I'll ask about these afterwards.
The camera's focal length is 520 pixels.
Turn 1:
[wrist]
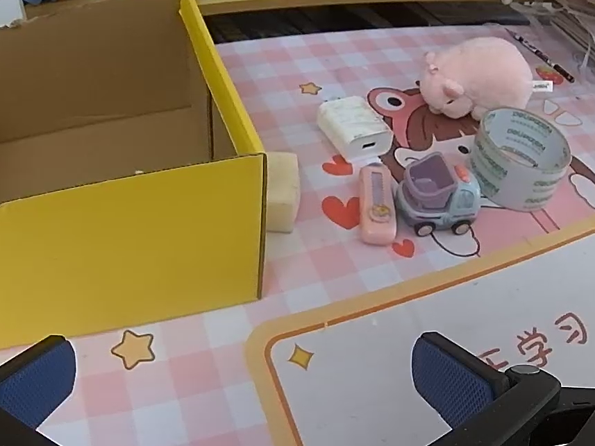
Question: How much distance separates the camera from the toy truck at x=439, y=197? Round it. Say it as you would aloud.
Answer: Thirteen inches

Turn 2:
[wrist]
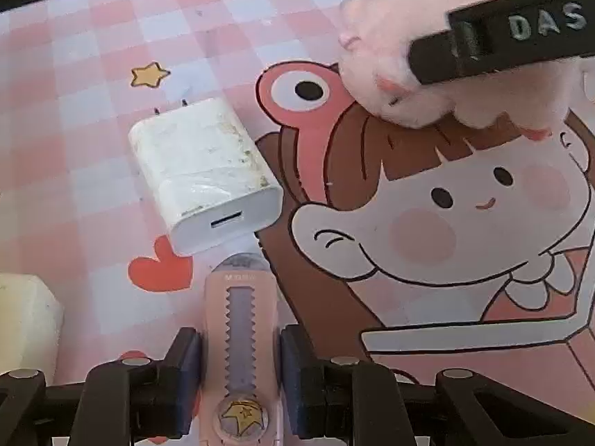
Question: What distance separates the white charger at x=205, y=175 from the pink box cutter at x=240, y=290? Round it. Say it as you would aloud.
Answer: Two inches

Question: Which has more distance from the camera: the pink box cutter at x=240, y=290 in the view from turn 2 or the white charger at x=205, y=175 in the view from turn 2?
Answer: The white charger

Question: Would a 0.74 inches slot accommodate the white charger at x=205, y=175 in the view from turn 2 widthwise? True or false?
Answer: False

